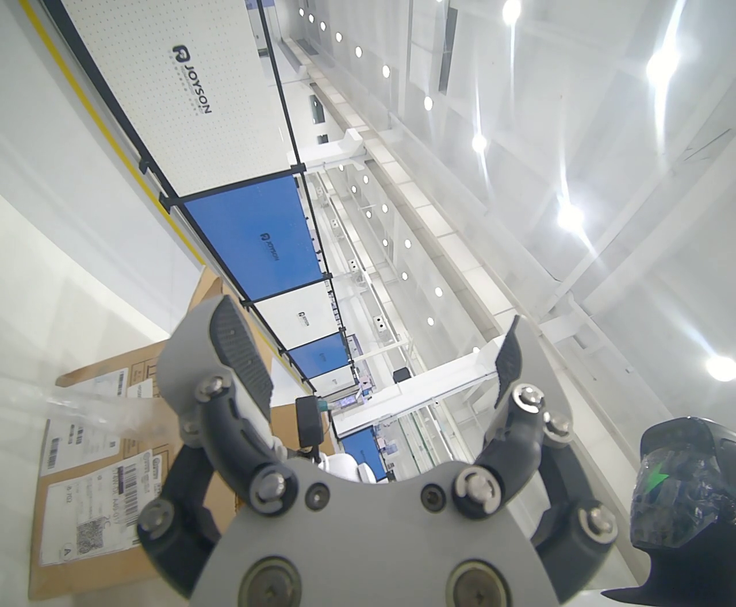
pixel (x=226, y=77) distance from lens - 172 cm.
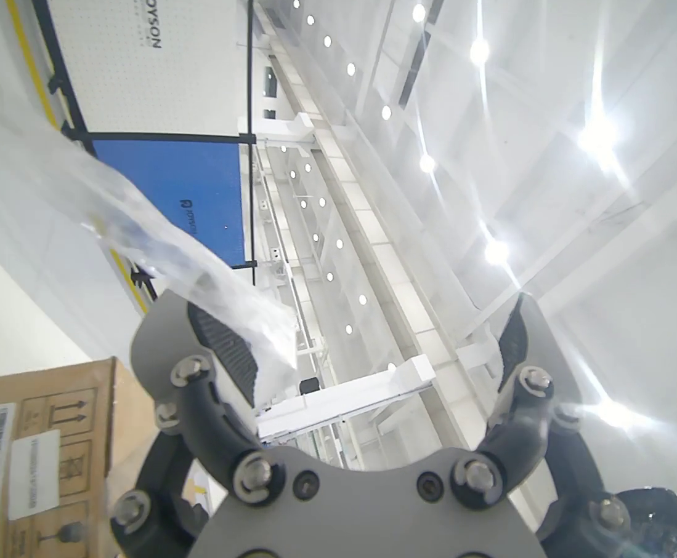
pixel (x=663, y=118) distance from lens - 245 cm.
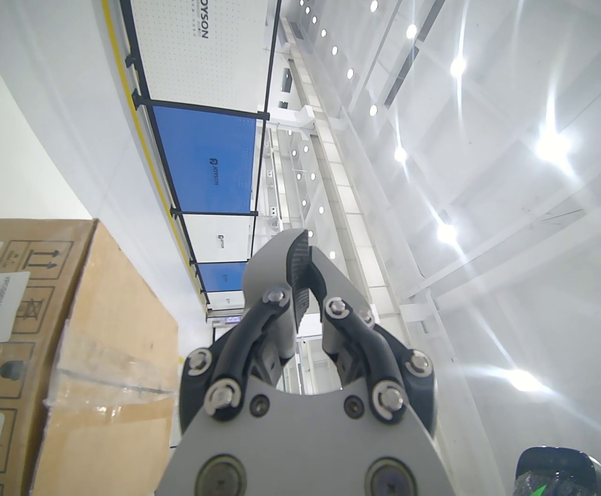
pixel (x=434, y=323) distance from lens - 455 cm.
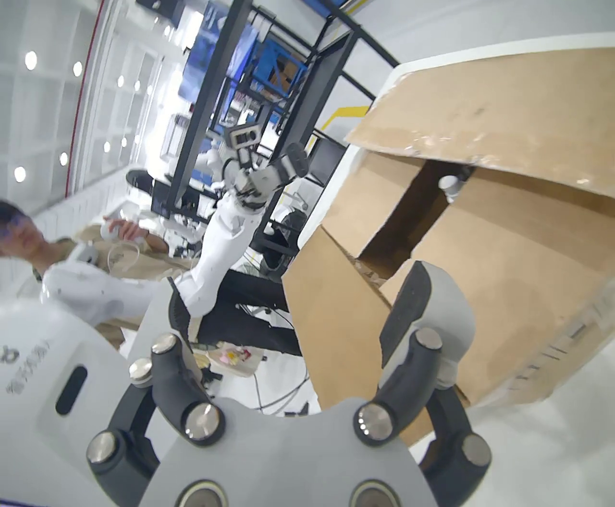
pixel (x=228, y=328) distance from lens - 101 cm.
